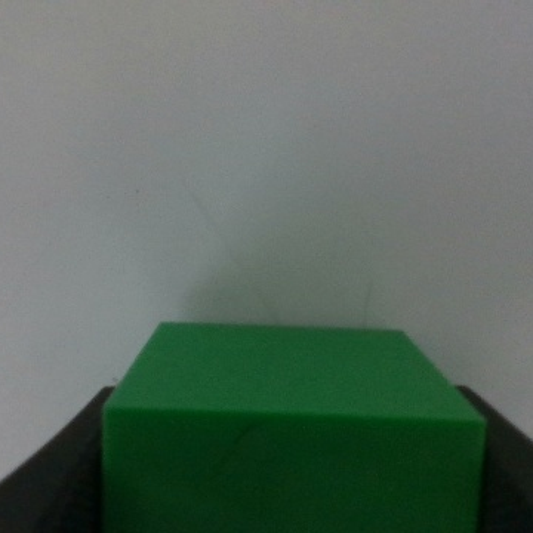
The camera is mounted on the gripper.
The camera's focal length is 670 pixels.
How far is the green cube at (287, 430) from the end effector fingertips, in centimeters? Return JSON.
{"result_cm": 2.6}
